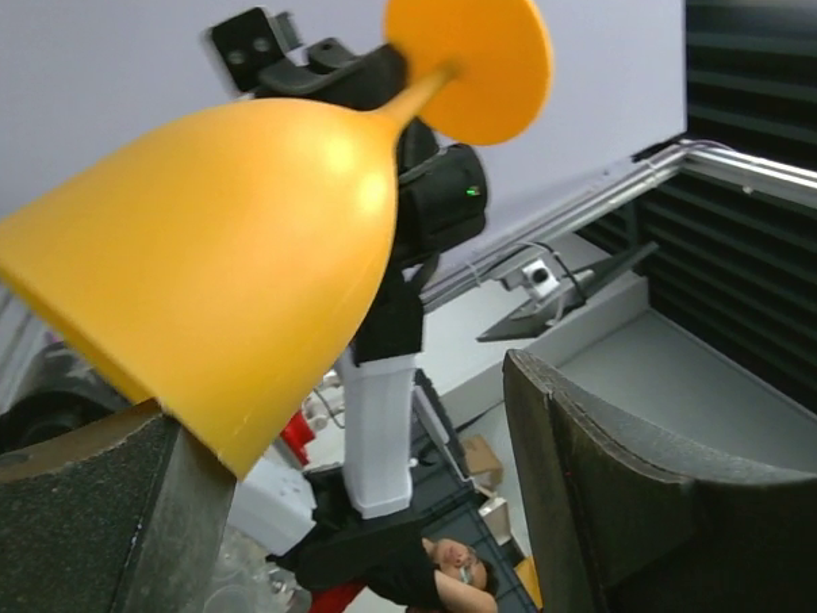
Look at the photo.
The side of the gripper that the orange disc at [467, 16] is on is the right.
The approach-axis offset between the TCP and the orange disc at [467, 16] is eleven centimetres.
